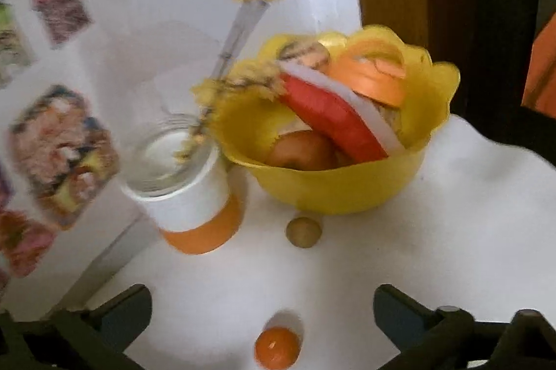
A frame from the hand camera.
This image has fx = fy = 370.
**Does a push to the left in the image carry the brown fruit seen at 304,232 toward or away from the jar?**
toward

**If the image were flipped top-to-bottom, would the jar lie to the right or left of the brown fruit seen at 304,232?**
left

